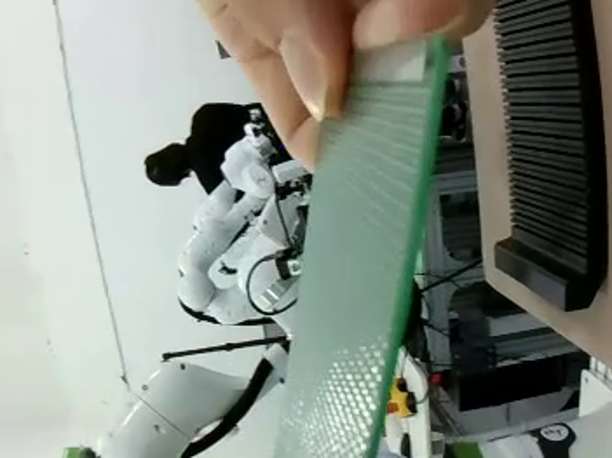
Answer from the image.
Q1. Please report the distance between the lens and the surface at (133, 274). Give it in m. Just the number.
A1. 5.20

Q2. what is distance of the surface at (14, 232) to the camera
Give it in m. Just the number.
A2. 4.82

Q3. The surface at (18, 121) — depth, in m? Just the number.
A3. 4.65

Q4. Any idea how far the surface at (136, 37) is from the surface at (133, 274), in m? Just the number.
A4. 1.99

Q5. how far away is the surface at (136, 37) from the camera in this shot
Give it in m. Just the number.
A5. 4.74

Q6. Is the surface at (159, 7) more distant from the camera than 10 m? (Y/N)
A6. N

